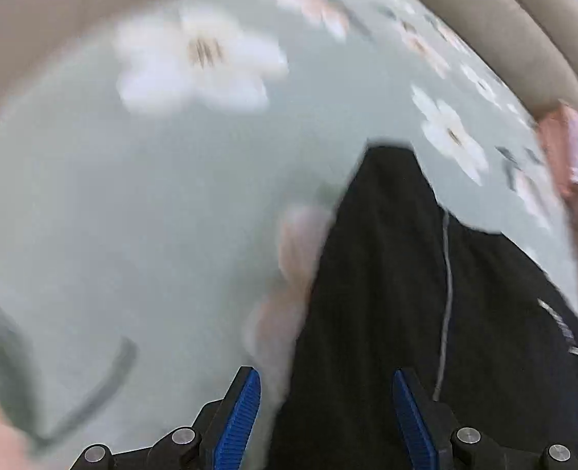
Compute the depth of the spot at pixel x=524, y=147 in camera coordinates. Measure in cm. A rough figure will do. Answer: From the viewpoint of this photo, the spot at pixel x=524, y=147 is 78 cm away.
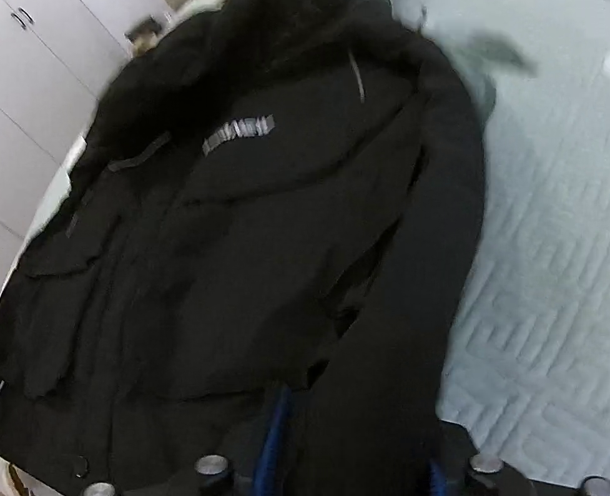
Compute the depth of the spot at pixel x=605, y=400 in camera coordinates. Measure in cm. A rough figure will do. Answer: From the viewpoint of this photo, the spot at pixel x=605, y=400 is 11 cm away.
